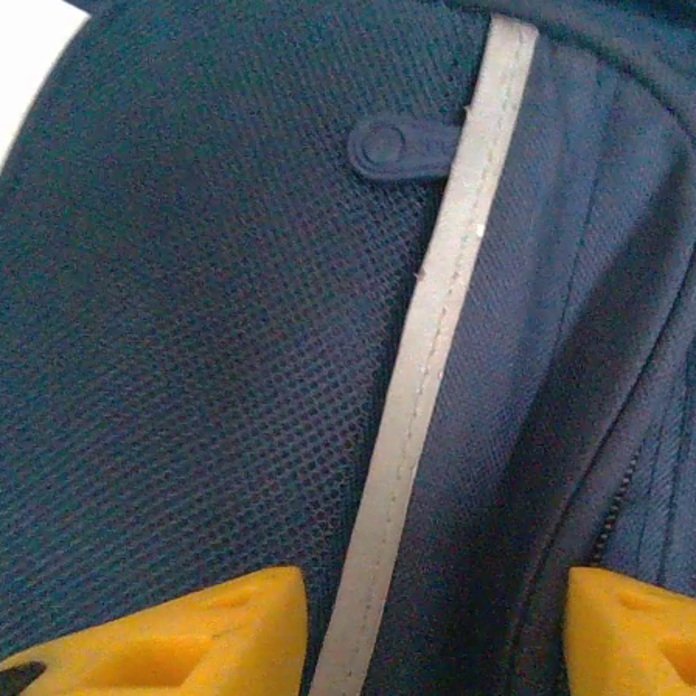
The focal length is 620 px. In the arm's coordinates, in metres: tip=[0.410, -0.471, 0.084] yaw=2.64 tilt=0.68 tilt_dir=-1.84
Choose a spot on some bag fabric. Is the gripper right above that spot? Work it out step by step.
Bag fabric: at (160, 390)
Going straight down, the gripper lands at: (440, 590)
Gap right in the image ≈ -0.050 m
Gap up in the image ≈ 0.034 m
Image right, in the arm's axes = (cos(yaw), sin(yaw)) = (cos(2.64), sin(2.64)) = (-0.877, 0.481)
Image up, in the arm's axes = (-sin(yaw), cos(yaw)) = (-0.481, -0.877)
Move = gap right × image right + gap up × image up = -0.050 × (-0.877, 0.481) + 0.034 × (-0.481, -0.877) = (0.027, -0.054) m
Goal = tip + move = (0.410, -0.471) + (0.027, -0.054) = (0.437, -0.525) m
Length of the move = √(0.027² + (-0.054)²) = 0.060 m
Lined up (within 0.02 m)? 0.060 ≥ 0.02, so no
